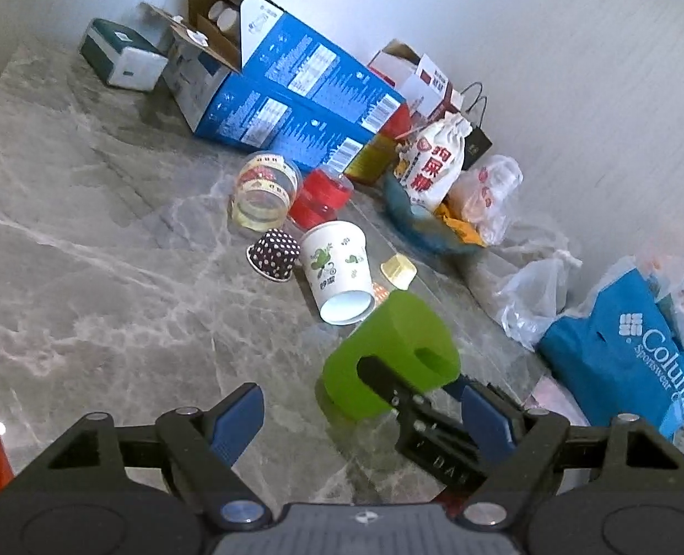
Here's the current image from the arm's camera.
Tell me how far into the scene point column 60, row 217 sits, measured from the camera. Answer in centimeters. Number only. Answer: 25.3
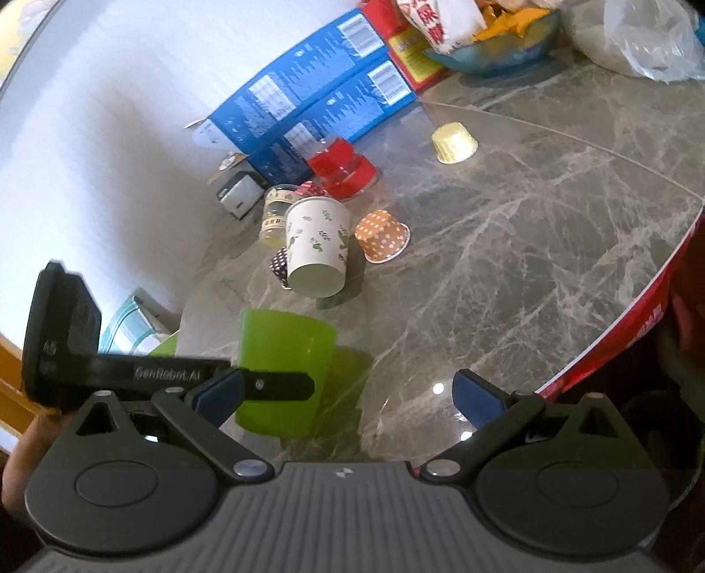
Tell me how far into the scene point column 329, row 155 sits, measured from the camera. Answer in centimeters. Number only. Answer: 36.8
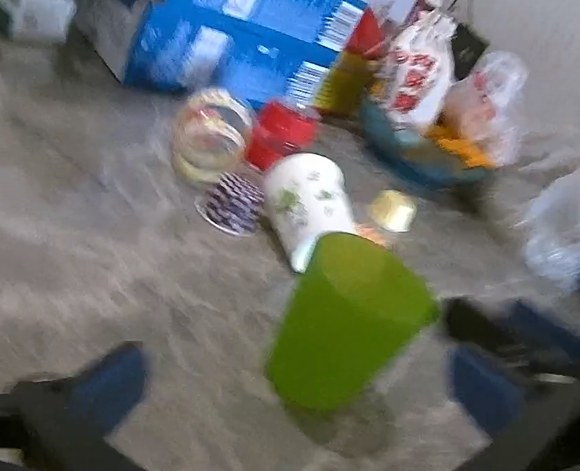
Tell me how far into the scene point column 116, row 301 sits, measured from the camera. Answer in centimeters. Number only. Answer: 27.6
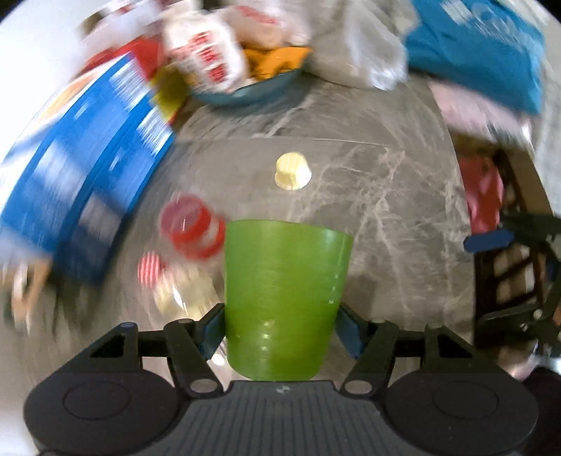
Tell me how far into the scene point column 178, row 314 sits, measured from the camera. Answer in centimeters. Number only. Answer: 24.0
